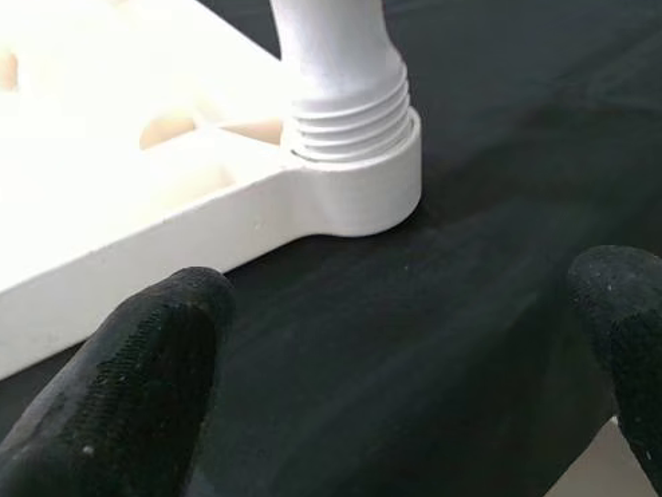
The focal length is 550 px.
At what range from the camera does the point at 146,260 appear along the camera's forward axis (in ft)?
0.72

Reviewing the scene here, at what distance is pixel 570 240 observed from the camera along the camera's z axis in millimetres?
227

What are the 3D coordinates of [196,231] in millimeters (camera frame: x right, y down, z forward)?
(-55, -7, 227)

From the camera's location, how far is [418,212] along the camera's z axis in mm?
258

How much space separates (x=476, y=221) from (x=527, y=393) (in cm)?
7.9

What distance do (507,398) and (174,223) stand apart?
0.14m

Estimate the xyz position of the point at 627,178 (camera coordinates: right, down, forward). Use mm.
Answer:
(143, -33, 251)

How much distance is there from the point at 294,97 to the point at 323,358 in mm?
103

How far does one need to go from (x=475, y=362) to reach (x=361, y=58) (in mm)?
121

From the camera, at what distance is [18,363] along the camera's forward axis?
0.699ft

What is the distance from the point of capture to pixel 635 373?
0.08 m

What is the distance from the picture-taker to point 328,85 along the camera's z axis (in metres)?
0.21

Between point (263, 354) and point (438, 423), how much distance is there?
2.82 inches

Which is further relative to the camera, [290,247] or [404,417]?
[290,247]

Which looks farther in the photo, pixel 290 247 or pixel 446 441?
pixel 290 247

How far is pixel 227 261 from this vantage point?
0.796ft

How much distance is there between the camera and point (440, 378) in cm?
19.6

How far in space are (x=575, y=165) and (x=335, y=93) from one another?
0.14 meters

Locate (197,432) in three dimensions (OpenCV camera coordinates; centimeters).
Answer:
(-2.0, 2.7, 8.3)

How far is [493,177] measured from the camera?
0.27 metres
